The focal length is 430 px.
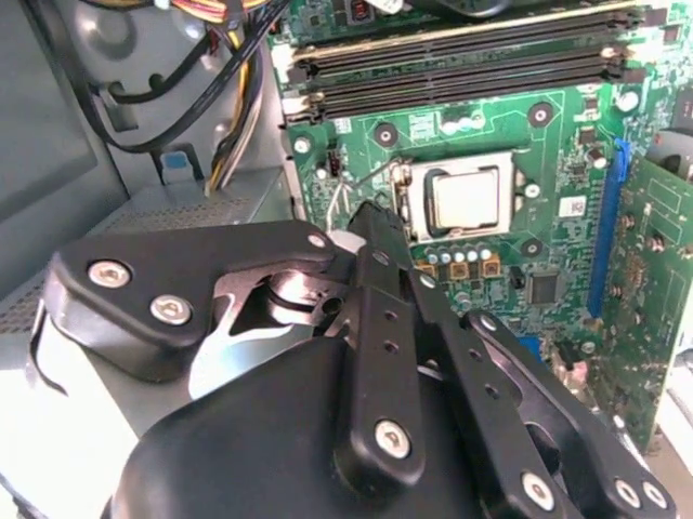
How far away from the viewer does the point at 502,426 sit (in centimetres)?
7.7

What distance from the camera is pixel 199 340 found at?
0.071 metres

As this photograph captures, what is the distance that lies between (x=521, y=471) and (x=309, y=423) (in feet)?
0.115

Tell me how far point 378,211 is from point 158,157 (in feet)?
0.513

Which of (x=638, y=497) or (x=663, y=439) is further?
(x=663, y=439)

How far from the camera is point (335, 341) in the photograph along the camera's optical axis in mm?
88

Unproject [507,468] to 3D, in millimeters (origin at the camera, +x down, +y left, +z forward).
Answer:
(34, -26, 68)

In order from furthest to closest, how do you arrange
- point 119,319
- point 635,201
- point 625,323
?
point 625,323 > point 635,201 > point 119,319

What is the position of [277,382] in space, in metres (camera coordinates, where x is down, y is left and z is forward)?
(0.021, 0.012, 0.073)

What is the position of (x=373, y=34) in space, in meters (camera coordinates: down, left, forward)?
(-0.100, -0.012, 0.190)

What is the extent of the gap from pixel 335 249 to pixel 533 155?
0.151m

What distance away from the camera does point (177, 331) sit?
0.225ft

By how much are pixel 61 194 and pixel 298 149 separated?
0.398ft

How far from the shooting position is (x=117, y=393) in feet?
0.216

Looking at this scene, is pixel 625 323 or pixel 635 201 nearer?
pixel 635 201

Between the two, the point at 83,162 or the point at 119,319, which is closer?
the point at 119,319

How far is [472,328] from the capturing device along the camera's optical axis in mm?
116

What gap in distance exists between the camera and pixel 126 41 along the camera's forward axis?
21.8cm

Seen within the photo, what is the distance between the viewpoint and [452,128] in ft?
0.686

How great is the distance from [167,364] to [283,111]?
0.521ft

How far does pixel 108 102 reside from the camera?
229mm

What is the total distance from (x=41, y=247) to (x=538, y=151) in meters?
0.248

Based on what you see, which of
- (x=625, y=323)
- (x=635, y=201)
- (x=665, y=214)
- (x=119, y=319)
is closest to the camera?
(x=119, y=319)
